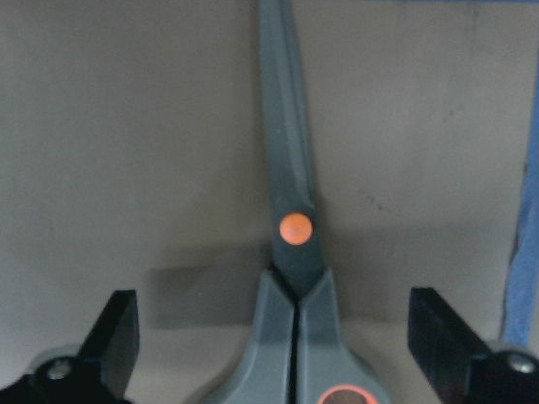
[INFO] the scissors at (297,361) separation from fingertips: 1.6cm
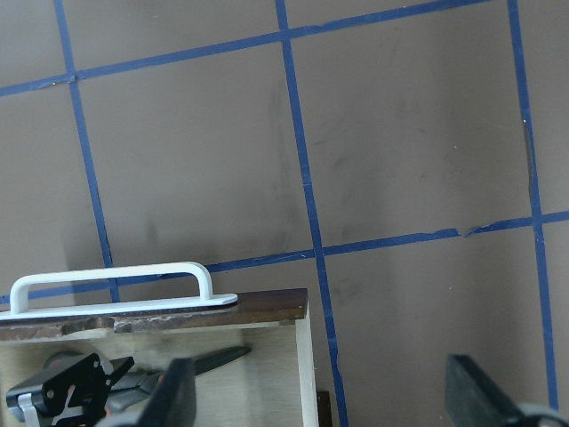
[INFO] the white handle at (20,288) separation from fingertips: 29.1cm
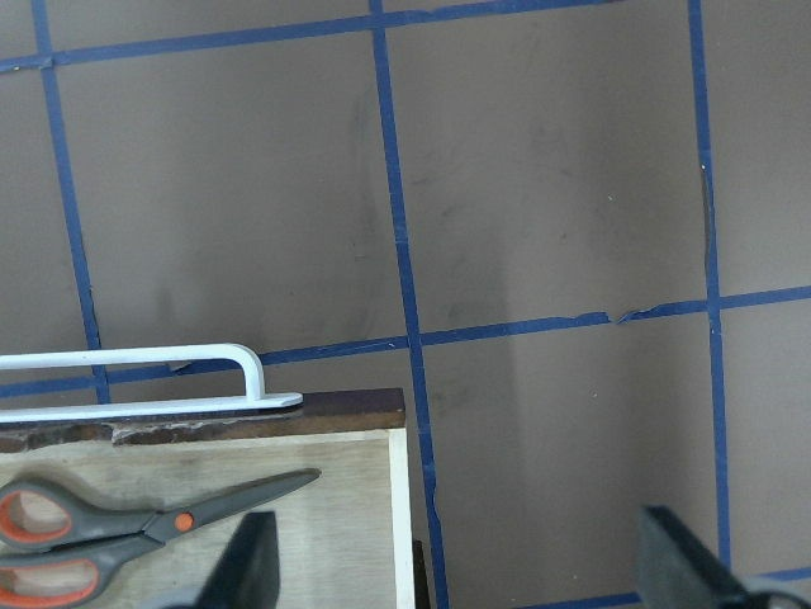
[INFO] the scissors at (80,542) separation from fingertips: 26.9cm
